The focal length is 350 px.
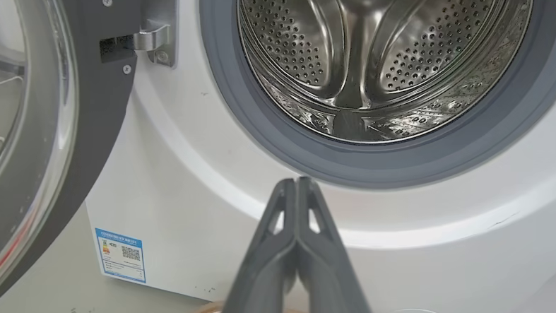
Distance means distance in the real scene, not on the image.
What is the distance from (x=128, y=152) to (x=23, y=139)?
7.55 inches

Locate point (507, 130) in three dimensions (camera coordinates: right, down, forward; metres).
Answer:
(0.231, -0.027, 0.334)

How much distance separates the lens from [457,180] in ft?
1.25

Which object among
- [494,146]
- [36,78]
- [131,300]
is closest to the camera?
[36,78]

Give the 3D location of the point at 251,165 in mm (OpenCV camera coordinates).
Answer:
(-32, 12, 419)

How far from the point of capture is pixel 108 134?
316 mm

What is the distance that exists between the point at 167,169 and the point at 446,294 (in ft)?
1.33

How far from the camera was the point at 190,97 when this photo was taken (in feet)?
1.25

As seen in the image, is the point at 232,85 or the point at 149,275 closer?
the point at 232,85

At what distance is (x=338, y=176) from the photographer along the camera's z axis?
405mm

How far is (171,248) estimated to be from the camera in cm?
50.1

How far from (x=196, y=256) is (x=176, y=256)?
1.22 inches

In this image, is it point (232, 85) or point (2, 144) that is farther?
point (232, 85)

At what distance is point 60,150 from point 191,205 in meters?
0.26

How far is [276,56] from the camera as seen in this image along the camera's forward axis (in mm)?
750

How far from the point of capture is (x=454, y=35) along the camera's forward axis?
670 mm

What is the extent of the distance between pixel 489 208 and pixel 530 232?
2.13 inches

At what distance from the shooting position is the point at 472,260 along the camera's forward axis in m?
0.41

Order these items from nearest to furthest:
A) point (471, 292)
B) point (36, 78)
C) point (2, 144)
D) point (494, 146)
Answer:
point (36, 78)
point (2, 144)
point (494, 146)
point (471, 292)

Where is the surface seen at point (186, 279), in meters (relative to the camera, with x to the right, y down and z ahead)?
(-0.141, 0.190, 0.540)

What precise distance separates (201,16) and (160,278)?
1.324ft

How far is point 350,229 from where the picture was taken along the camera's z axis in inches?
17.37

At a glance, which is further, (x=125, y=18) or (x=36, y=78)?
(x=125, y=18)
